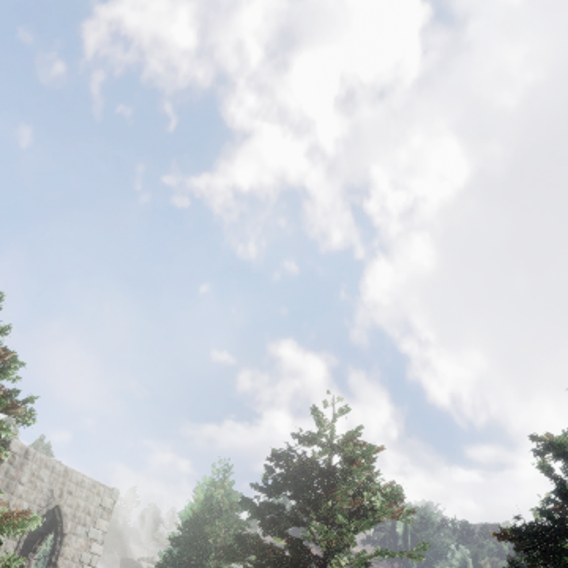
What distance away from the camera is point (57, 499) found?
62.3 feet

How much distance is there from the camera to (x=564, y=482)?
30.6 ft

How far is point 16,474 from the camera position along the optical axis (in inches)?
697

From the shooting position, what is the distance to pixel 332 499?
15.0 m

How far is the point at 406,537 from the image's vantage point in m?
75.6

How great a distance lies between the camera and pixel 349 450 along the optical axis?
1706 centimetres

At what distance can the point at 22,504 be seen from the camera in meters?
17.7

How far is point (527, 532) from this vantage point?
10.2 meters

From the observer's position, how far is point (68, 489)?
64.2 ft
